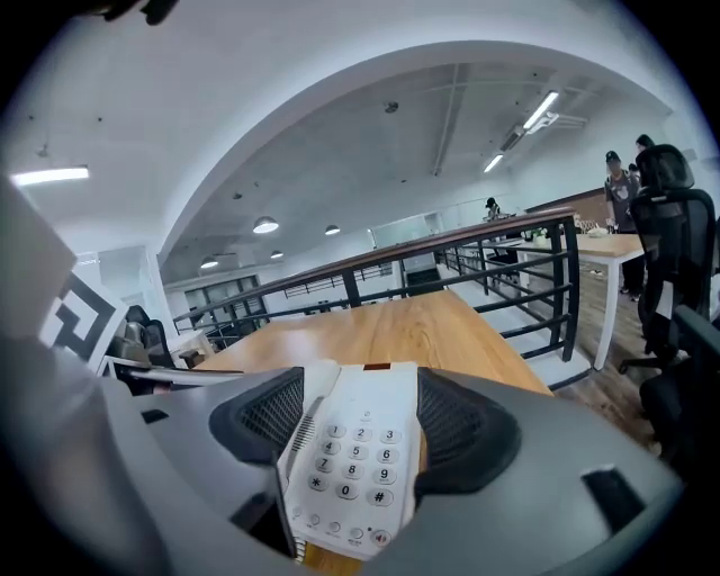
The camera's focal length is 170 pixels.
what depth is the point at column 279, row 156 at
Answer in meters. Format: JSON
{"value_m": 2.76}

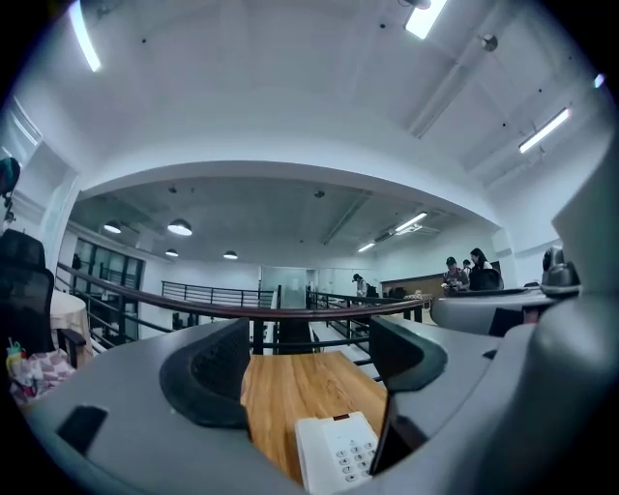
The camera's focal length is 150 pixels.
what depth is the point at column 368, row 117 at
Answer in meters. Format: JSON
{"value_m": 1.68}

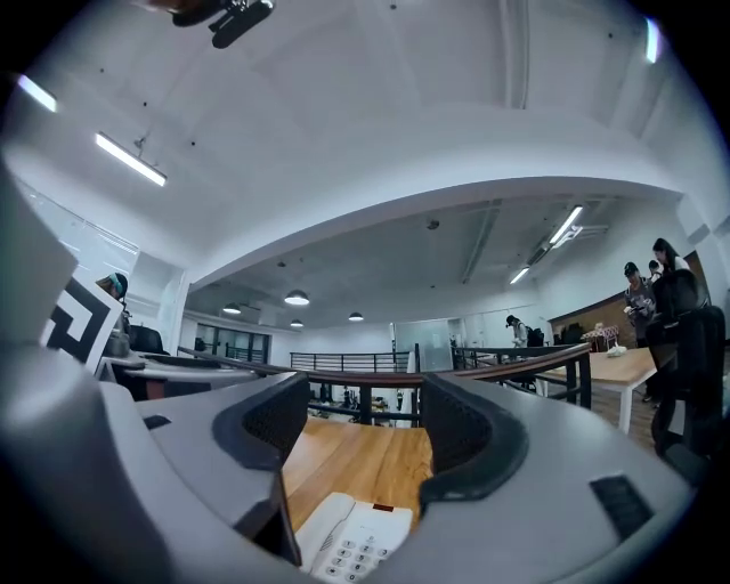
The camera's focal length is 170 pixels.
what depth is the point at column 341, row 129 at
Answer in meters. Format: JSON
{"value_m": 1.86}

